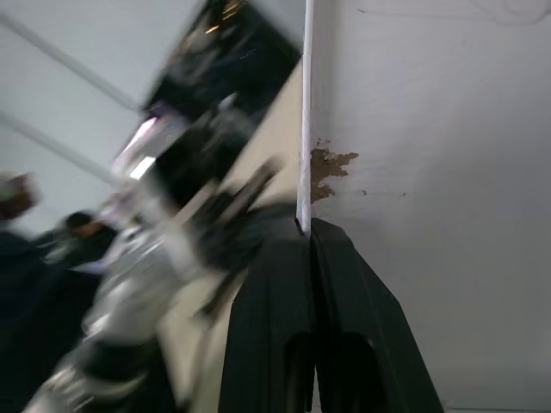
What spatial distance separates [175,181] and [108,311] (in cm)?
13.3

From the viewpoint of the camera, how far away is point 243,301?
0.064 m

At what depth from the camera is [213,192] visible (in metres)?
0.222

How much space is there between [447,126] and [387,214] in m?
0.041

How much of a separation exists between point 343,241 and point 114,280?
241 millimetres

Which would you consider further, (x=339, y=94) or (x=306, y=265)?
(x=339, y=94)

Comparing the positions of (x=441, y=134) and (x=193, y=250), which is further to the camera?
(x=193, y=250)

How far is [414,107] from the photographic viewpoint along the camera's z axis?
123 millimetres

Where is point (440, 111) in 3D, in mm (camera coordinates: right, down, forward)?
(62, -35, 124)

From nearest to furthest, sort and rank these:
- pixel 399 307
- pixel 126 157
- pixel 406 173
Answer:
pixel 399 307
pixel 406 173
pixel 126 157

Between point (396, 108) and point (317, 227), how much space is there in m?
0.065

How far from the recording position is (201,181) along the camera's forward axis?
21.9 cm

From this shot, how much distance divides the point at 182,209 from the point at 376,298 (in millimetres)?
163

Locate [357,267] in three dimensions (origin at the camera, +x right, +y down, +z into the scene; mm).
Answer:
(18, 13, 71)

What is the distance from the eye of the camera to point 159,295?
264 millimetres

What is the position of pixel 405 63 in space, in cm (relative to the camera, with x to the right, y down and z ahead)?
(5.2, -5.5, 13.1)

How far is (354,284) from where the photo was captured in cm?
6.6

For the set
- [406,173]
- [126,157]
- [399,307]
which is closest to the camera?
[399,307]

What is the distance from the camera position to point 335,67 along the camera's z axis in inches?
5.17

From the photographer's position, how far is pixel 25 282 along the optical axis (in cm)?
84.1

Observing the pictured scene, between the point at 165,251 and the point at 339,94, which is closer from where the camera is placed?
the point at 339,94

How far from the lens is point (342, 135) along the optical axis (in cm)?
12.1

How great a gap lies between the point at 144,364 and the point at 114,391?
29 mm
